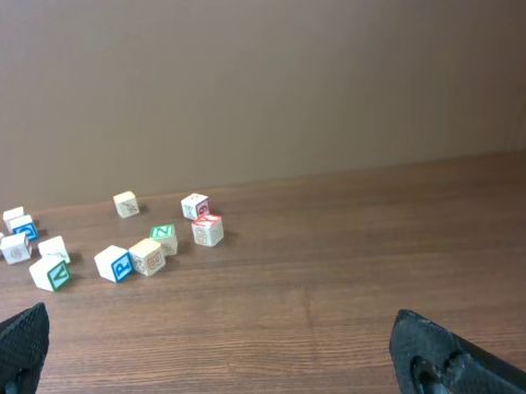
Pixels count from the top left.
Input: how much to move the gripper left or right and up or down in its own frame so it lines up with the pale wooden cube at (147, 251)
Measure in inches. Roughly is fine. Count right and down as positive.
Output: (-4, 7)
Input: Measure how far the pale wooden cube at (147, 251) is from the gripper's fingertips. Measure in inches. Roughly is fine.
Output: 14
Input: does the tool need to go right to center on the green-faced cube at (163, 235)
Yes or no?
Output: No.
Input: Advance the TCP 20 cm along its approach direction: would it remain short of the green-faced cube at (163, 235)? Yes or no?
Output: Yes.
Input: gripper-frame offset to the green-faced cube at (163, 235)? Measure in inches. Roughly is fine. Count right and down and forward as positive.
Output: (-3, 6, 13)
